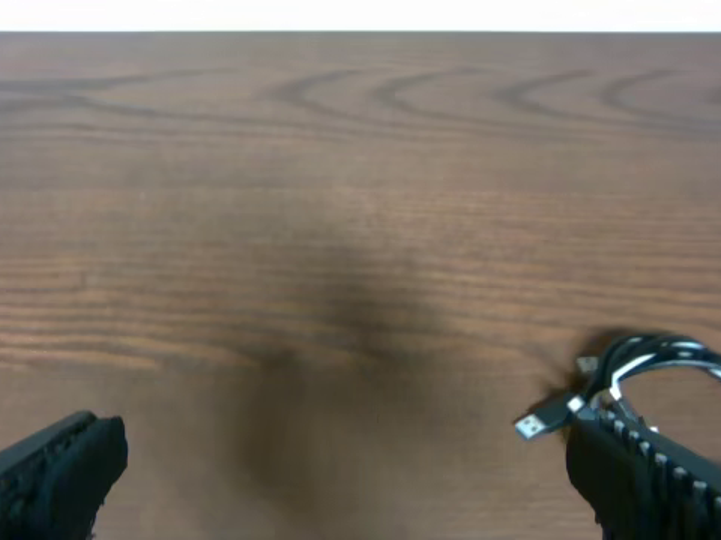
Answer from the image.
> please estimate depth for the surface at (x=509, y=221)
Use centimetres.
36.0
> Which is the far one, the surface at (x=415, y=258) or the surface at (x=443, y=29)?
surface at (x=443, y=29)
> How much further from the lens than the surface at (x=71, y=488) is the surface at (x=262, y=45)? Use centimetres.
38.8
> Please report the distance between the lens and the surface at (x=603, y=24). Use centimetres.
49.3
> What distance separates the surface at (x=630, y=333) from the camera? Use centimetres.
31.3
